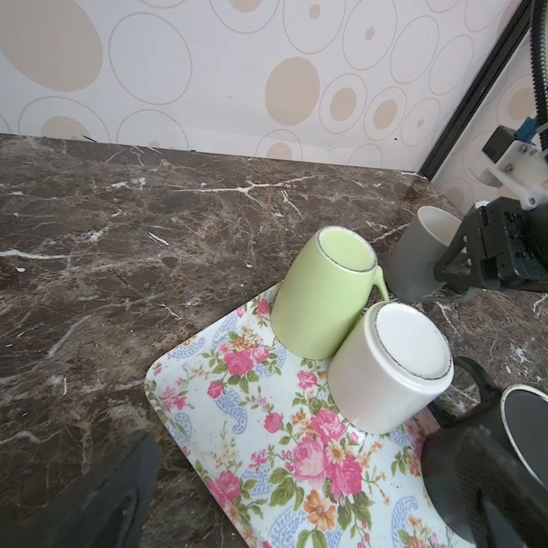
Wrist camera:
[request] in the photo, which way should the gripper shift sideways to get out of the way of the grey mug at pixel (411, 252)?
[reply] Left.
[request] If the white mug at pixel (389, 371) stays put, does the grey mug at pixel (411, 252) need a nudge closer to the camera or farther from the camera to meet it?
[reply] Closer.
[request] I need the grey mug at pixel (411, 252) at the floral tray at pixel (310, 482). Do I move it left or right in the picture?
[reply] Left.
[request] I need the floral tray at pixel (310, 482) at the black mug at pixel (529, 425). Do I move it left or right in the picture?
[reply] Right.
